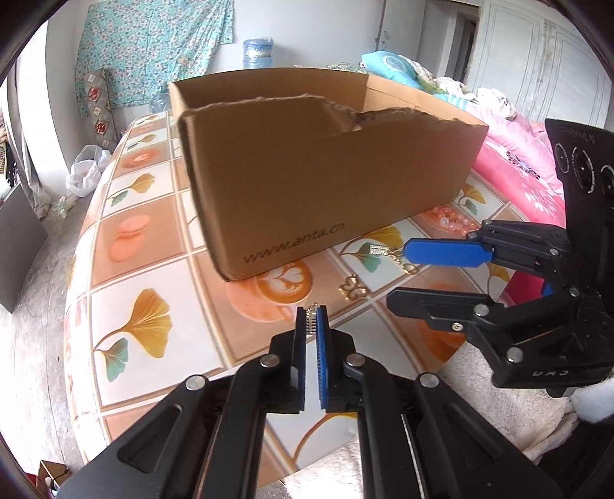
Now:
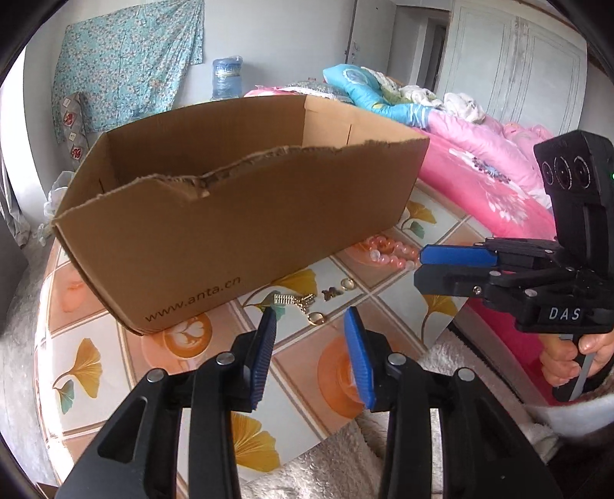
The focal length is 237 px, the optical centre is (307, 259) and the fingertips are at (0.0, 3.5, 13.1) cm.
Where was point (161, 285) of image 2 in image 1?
[276, 219]
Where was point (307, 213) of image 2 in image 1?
[406, 171]
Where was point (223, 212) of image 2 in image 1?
[357, 152]
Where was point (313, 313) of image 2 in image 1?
[406, 264]
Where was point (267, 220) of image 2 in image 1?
[381, 169]
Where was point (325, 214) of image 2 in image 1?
[416, 175]
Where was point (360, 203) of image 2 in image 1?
[438, 172]
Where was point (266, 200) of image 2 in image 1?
[387, 150]
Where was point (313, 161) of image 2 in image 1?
[424, 126]
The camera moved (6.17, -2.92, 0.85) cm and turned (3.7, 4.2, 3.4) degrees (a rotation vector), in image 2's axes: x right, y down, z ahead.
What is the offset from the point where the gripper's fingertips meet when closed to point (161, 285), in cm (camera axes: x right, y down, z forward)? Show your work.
In image 1: (276, 219)
Lens distortion: too large to triangulate
Depth by eye ≈ 12.4 cm
Right of the camera ≈ -8.9 cm
Down from the camera ≈ 1.6 cm
From the fingertips = (right, down, depth) - fingertips = (-8.9, 1.6, 12.4) - (0.0, 3.5, 13.1) = (-8.9, -1.9, -0.7) cm
Is that point where the fingertips would close? no
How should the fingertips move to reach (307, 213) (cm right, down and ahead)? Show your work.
In image 1: (406, 171)
Lens distortion: too large to triangulate
Depth by eye ≈ 16.3 cm
Right of the camera = (x - centre x) * depth / focal length = (307 - 307) * 16.3 / 237 = 0.0 cm
Down from the camera = (y - centre y) * depth / focal length = (213 - 259) * 16.3 / 237 = -3.2 cm
From the fingertips = (right, down, depth) - fingertips = (0.0, -3.2, 16.3) - (0.0, 3.5, 13.1) = (0.0, -6.7, 3.2) cm
Is that point where the fingertips would close? no
